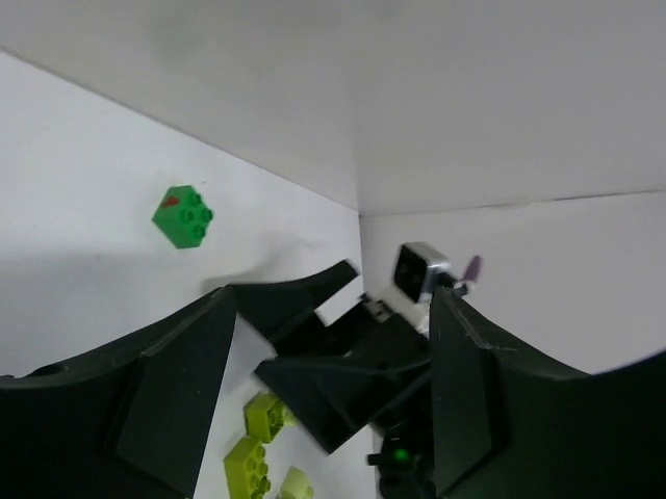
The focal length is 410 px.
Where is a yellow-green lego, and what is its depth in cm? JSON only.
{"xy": [246, 468], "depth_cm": 32.8}
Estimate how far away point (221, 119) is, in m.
0.291
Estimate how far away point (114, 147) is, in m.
0.246
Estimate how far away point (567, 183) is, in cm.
61.0
